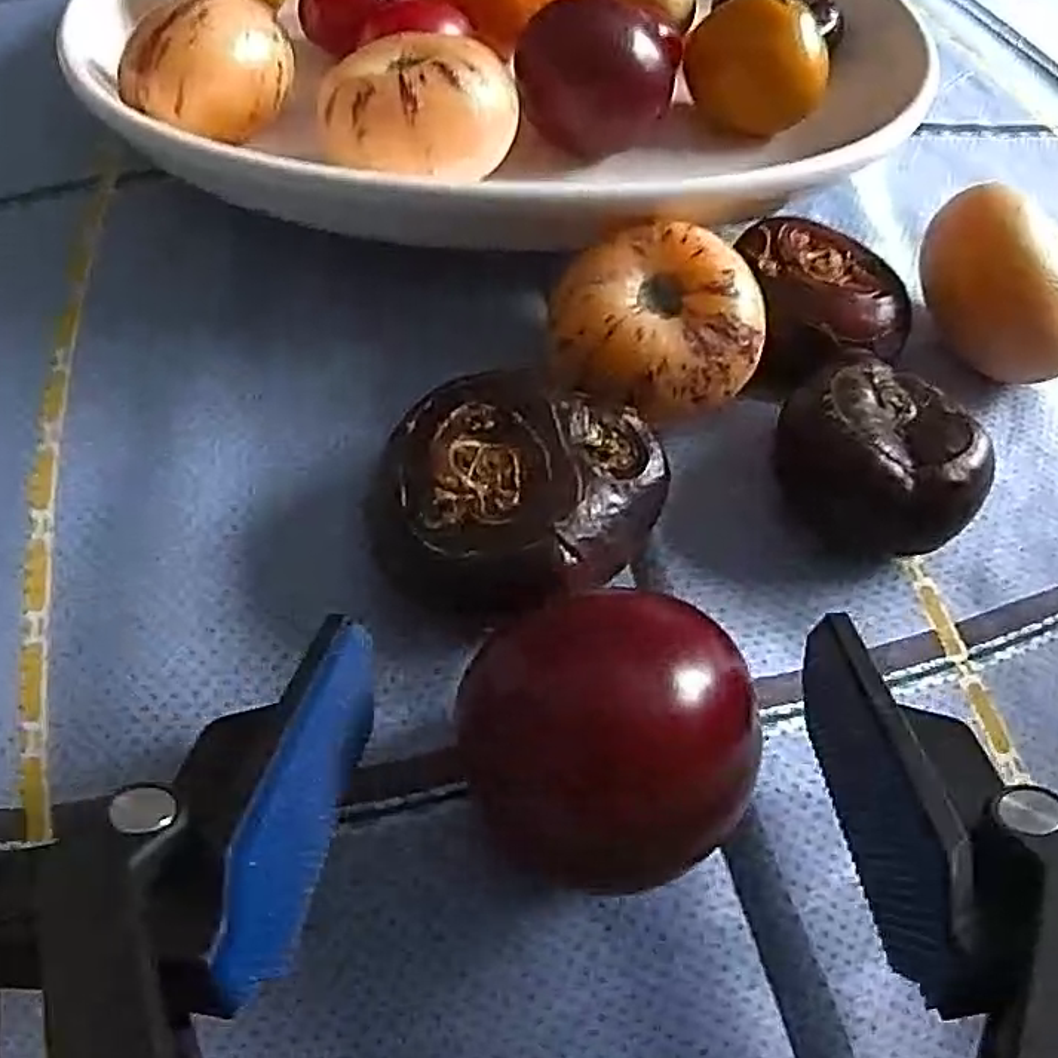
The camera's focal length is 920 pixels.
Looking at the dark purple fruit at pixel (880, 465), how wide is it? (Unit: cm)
about 3.8 centimeters
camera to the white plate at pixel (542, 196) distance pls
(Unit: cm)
about 16.2 centimeters
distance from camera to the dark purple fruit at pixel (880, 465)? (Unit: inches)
about 5.9 inches
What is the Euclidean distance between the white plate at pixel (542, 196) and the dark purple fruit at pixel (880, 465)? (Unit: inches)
about 3.0 inches
